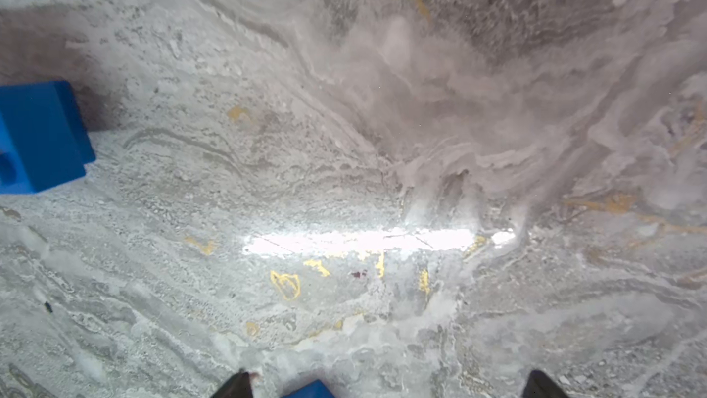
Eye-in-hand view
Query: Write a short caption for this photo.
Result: Blue objects on a marbled surface
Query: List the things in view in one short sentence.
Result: A blue block-like object at the left, part of another blue object at the bottom, two dark gripper tips and a glossy grey marbled surface with a bright reflection are in view.
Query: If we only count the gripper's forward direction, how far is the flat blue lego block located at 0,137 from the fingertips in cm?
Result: About 3.6 cm, forward only.
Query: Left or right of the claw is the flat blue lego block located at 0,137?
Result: That's left.
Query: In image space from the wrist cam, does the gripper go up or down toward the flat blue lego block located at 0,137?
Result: Needs to go up.
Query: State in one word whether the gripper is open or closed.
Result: Open
